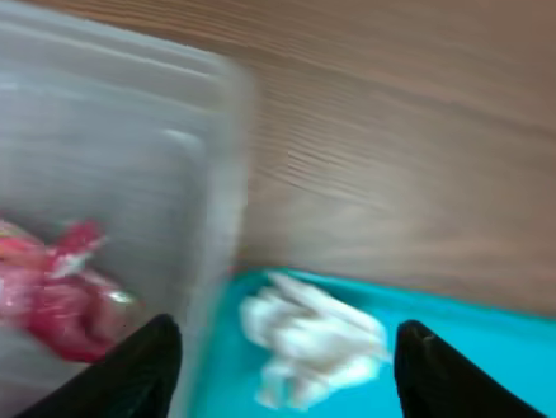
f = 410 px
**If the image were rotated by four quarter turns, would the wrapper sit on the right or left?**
left

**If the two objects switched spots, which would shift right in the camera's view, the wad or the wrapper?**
the wrapper

